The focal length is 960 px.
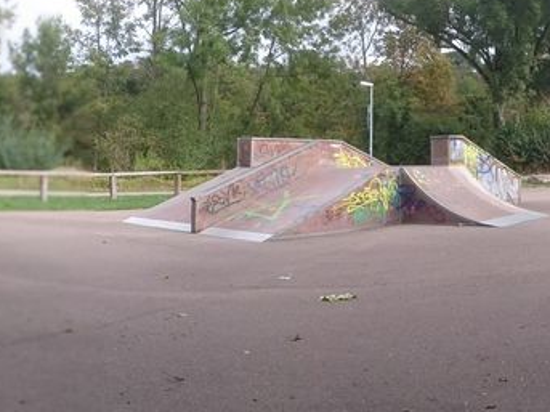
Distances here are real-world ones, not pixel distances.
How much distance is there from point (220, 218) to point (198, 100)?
7.43m

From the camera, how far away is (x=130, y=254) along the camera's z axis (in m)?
3.20

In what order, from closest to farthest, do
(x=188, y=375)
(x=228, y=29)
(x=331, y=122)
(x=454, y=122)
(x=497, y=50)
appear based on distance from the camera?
(x=228, y=29)
(x=188, y=375)
(x=331, y=122)
(x=454, y=122)
(x=497, y=50)

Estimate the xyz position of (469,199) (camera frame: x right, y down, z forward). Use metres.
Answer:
(3.12, -0.10, 14.97)

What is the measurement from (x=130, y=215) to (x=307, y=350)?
2961 mm

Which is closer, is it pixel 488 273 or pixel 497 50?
pixel 488 273

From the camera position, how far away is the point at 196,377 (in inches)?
168

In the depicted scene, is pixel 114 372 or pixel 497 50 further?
pixel 497 50

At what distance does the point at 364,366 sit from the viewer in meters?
5.52

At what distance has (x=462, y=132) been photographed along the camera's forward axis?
17.2 metres

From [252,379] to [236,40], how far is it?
203 cm

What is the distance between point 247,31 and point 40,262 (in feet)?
4.88

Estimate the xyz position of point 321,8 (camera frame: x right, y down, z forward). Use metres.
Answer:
(0.22, -0.87, 4.22)

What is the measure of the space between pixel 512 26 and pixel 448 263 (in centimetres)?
1972

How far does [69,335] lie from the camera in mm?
2408

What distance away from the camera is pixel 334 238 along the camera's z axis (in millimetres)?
11806

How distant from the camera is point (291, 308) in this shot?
21.2ft

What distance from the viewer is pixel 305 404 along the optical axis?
4.72 m

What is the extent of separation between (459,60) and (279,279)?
16956 millimetres

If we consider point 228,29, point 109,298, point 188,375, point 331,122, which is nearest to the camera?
point 109,298

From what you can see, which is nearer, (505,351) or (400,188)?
(505,351)

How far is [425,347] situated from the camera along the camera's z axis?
6122 millimetres

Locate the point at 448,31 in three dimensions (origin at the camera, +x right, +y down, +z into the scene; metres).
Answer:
(4.52, -4.52, 24.33)
